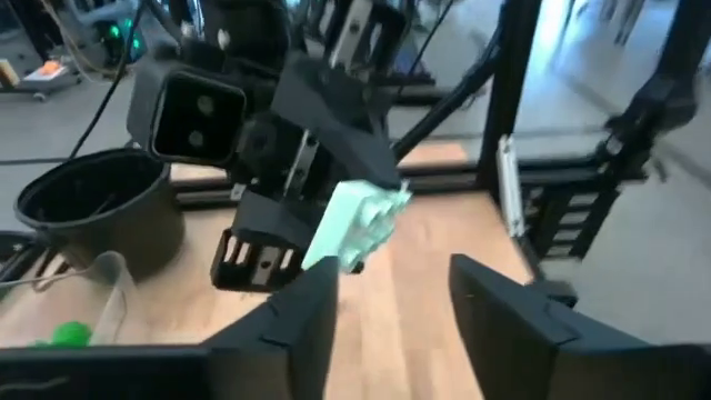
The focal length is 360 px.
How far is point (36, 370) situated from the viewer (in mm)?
36

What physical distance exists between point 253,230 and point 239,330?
121 millimetres

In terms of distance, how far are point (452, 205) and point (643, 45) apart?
4396 millimetres

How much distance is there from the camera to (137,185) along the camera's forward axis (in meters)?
0.551

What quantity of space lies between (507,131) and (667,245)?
5.095 feet

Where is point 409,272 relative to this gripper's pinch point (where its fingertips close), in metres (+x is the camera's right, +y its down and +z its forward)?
(0.060, 0.075, 0.383)

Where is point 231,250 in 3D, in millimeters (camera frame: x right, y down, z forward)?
(-75, 28, 213)

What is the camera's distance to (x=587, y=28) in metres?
4.225

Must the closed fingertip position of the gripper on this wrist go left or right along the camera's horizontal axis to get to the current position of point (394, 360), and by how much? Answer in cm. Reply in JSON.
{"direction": "right", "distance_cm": 3.0}

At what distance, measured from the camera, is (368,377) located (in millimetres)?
383

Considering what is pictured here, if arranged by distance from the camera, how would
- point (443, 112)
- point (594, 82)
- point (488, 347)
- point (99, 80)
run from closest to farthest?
point (488, 347)
point (443, 112)
point (594, 82)
point (99, 80)

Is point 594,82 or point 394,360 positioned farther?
point 594,82

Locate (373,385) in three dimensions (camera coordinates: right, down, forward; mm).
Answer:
(16, 190, 376)

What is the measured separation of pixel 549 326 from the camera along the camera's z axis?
0.206ft

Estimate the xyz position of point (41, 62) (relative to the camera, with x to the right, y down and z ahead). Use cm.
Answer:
(-314.2, -139.9, 353.9)

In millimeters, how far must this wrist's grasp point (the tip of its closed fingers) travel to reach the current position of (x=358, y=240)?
23

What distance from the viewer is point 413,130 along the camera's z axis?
21.63 inches

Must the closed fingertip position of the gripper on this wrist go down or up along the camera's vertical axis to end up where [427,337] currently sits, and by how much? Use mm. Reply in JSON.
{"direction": "down", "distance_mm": 135}

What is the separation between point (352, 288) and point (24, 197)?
1.431ft

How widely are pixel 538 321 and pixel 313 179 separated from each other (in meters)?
0.157

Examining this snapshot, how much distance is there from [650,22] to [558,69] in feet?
6.507

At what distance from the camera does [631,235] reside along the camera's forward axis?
1630 millimetres

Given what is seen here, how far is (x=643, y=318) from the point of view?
1303 mm

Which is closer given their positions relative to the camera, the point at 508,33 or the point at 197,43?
the point at 197,43

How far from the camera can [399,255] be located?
52.0 cm

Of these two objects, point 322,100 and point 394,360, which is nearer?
point 322,100

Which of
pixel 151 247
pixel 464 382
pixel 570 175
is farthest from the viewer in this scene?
pixel 570 175
